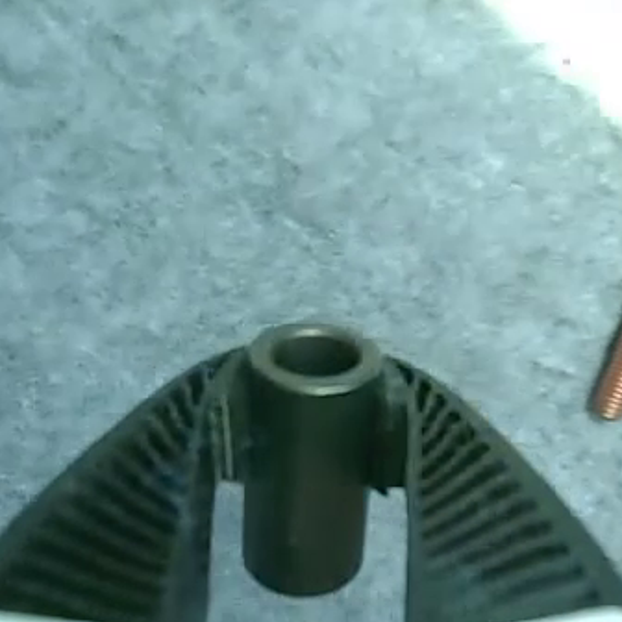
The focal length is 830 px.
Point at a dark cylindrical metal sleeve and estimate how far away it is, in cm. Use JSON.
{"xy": [289, 548], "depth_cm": 11.7}
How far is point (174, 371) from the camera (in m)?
0.222
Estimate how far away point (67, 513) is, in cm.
8.8
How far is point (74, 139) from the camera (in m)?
0.215
